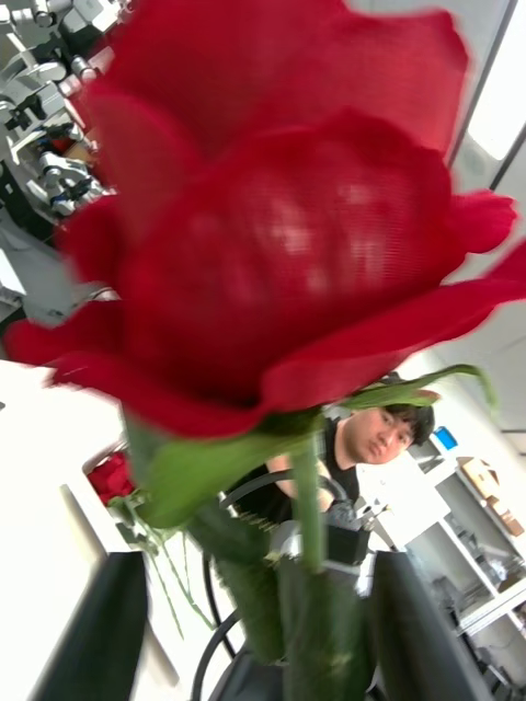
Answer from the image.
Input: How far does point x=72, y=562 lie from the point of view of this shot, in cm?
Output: 52.6 cm
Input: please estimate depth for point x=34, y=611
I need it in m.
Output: 0.437 m
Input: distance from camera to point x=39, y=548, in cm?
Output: 49.6 cm
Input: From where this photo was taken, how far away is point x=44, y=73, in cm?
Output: 221.0 cm
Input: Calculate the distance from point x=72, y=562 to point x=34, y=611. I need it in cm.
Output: 9.0 cm
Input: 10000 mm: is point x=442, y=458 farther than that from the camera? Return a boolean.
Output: False
